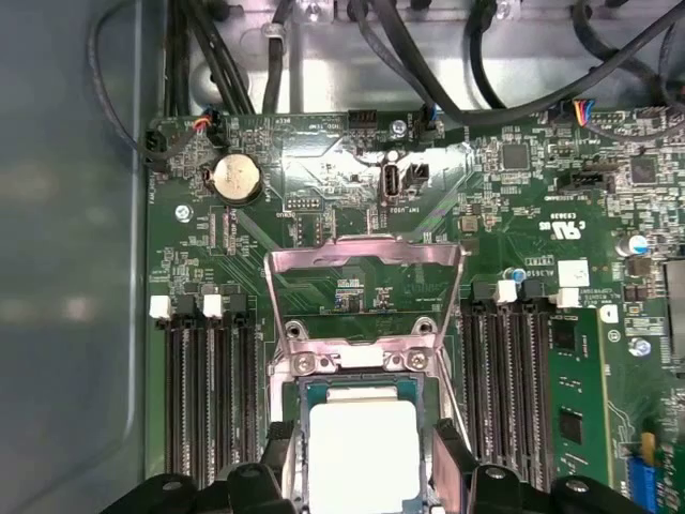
> Of the cpu cover seen at (364, 258) and the point at (47, 78), which sits deeper in the scene?
The cpu cover seen at (364, 258) is further.
> Using depth, how far is the cpu cover seen at (364, 258) from the point at (299, 39)?
My estimate is 11.4 centimeters.
> What distance is the point at (39, 224) from the camera at?
Maybe 12.0 centimeters.
> If you measured from the camera, would the point at (416, 27) or the point at (393, 435) be closer?
The point at (393, 435) is in front.
> How far away does the point at (510, 136) sit from the point where this was shot?
19.0 centimeters, roughly.
